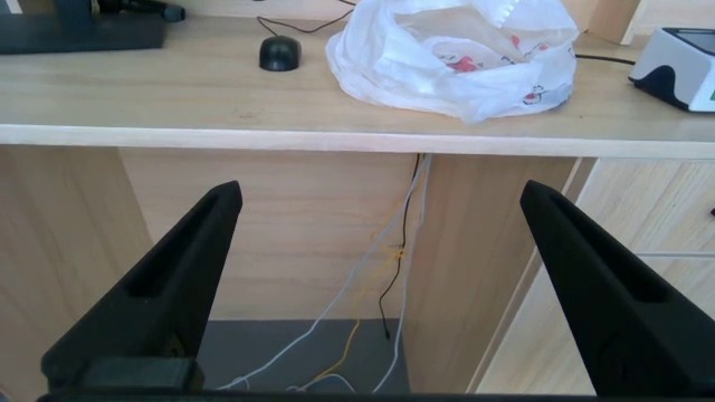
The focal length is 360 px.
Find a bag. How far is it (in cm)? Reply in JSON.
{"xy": [467, 59], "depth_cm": 47.5}
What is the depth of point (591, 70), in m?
0.484
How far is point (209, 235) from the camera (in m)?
0.099
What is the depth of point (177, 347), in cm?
8.0
